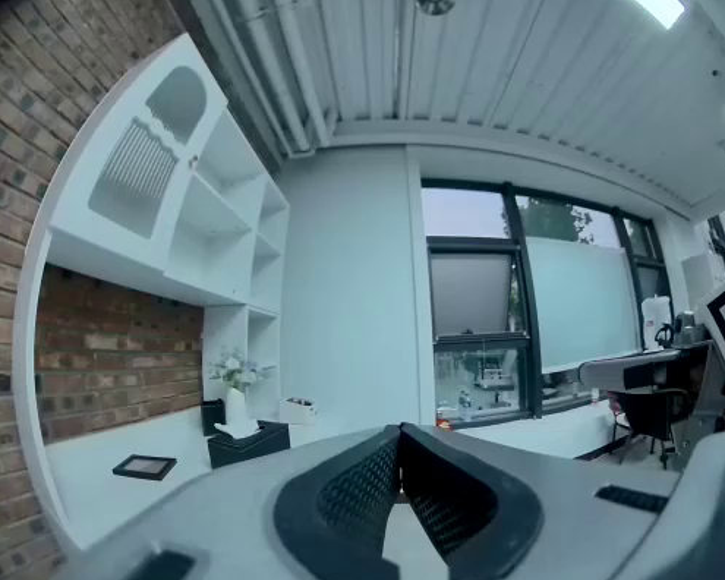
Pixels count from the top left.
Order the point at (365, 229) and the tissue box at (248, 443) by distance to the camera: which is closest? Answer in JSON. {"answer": "tissue box at (248, 443)"}
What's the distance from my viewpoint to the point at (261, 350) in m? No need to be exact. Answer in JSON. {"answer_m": 1.1}
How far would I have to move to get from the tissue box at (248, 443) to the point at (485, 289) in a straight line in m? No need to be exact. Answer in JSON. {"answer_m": 1.8}
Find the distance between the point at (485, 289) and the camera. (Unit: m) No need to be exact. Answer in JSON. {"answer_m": 1.7}
